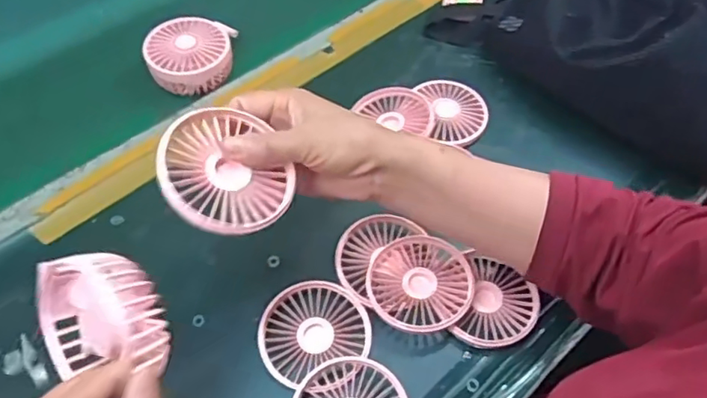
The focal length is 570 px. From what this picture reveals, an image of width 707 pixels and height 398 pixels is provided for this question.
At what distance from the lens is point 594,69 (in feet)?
1.823

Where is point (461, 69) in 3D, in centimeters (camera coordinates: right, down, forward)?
(12.3, -14.5, 63.6)

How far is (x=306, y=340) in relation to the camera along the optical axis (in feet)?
1.501

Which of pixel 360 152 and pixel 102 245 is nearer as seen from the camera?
pixel 360 152

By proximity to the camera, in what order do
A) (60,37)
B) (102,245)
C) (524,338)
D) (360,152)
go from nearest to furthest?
(360,152)
(524,338)
(102,245)
(60,37)

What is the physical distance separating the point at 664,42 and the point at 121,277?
1.643ft

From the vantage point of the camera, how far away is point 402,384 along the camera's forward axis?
1.455 feet

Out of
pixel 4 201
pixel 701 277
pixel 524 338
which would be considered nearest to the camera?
pixel 701 277

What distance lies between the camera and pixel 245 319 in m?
0.478

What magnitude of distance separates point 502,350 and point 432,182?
0.529ft

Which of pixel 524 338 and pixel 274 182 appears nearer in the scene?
pixel 274 182

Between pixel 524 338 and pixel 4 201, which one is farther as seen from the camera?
pixel 4 201

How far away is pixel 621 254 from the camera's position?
0.400 m

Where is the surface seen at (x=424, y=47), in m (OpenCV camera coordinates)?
(0.082, -0.173, 0.651)

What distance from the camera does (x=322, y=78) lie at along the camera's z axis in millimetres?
626

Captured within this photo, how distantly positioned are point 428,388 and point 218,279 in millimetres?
199

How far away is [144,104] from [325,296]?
1.044ft

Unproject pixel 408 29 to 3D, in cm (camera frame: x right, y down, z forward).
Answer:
(6.4, -19.5, 65.8)

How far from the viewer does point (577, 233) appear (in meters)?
0.402

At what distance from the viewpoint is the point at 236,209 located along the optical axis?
0.368 meters

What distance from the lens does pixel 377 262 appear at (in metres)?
0.489

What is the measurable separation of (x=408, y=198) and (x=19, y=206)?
364mm

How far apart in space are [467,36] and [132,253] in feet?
1.399
